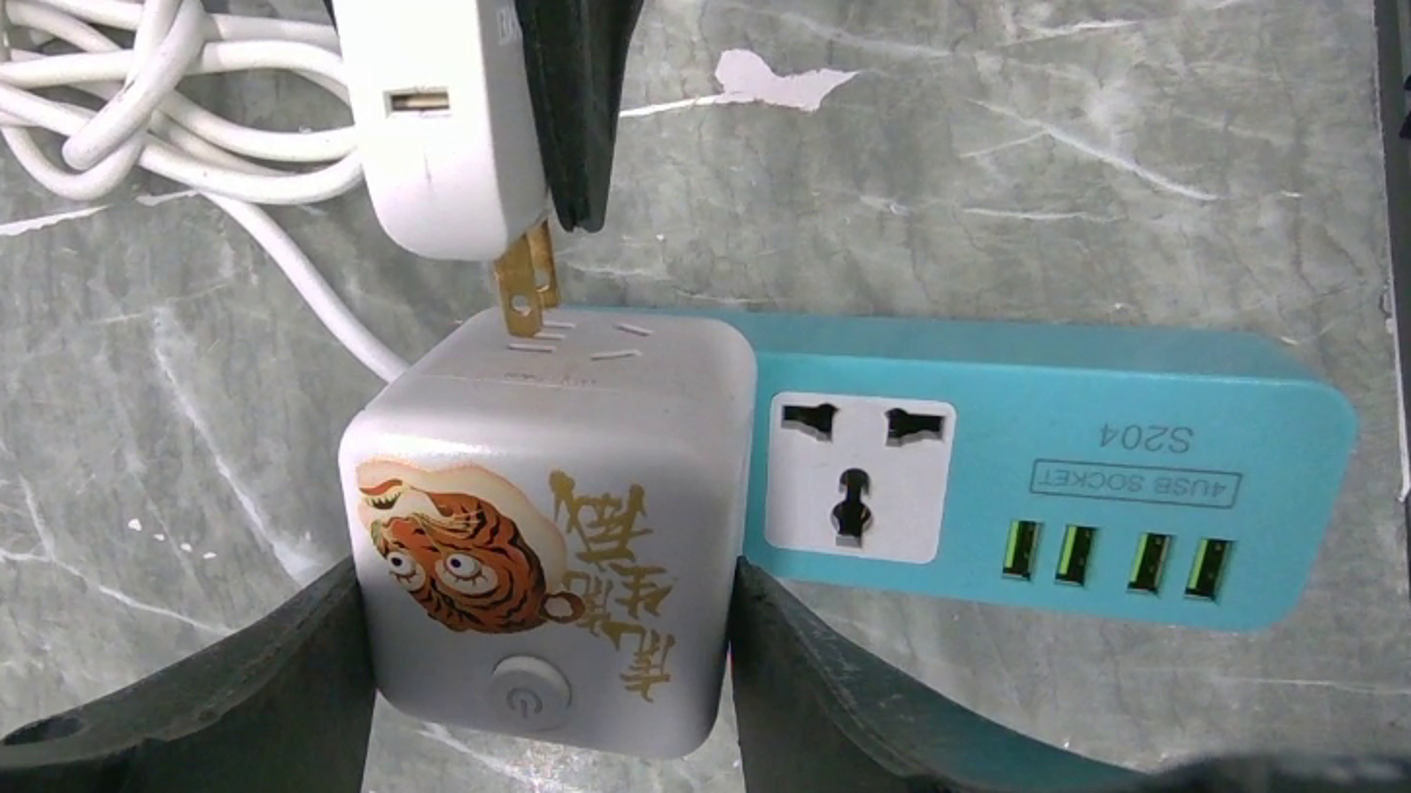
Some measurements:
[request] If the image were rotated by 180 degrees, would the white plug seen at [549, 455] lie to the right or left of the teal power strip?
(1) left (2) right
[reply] 2
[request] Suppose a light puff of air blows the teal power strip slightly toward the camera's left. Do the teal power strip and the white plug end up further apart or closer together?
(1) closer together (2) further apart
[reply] 1
